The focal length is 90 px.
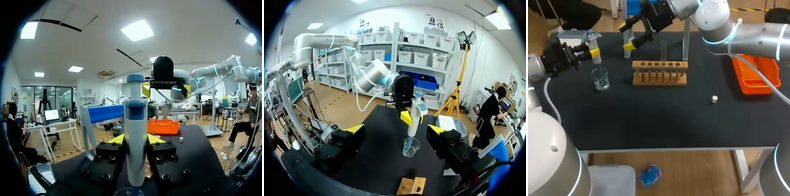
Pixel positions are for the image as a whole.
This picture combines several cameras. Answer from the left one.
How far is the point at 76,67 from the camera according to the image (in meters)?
2.77

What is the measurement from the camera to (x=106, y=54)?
246.4 cm

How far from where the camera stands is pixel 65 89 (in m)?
4.34

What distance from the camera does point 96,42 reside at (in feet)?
5.66

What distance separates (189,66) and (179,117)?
2.53m

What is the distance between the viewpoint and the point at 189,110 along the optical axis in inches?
65.93

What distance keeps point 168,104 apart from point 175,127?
3661 millimetres

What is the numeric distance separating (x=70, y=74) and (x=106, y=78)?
7.438 feet

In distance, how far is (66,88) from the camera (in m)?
4.36

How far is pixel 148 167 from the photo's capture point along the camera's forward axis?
0.895 feet

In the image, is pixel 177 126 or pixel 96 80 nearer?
pixel 177 126

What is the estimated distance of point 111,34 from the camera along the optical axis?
1.55 metres

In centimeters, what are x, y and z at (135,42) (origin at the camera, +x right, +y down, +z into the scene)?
(2.3, -164.5, 198.8)

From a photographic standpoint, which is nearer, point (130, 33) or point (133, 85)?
point (133, 85)

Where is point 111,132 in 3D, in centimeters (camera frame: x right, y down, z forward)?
(-85.6, 107.9, 287.7)

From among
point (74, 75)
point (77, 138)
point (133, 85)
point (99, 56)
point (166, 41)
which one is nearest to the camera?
point (133, 85)

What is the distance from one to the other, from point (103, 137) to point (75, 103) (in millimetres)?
3930

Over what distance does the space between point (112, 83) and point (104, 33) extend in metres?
4.80

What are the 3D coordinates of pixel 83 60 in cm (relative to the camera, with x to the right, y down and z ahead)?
(-185.5, -150.4, 243.2)

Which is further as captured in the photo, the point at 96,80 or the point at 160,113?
the point at 96,80

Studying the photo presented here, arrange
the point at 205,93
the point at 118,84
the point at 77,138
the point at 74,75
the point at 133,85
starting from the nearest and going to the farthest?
the point at 133,85 → the point at 77,138 → the point at 74,75 → the point at 205,93 → the point at 118,84

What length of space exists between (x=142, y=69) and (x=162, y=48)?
1.98 metres

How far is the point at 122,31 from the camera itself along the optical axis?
141.0 centimetres
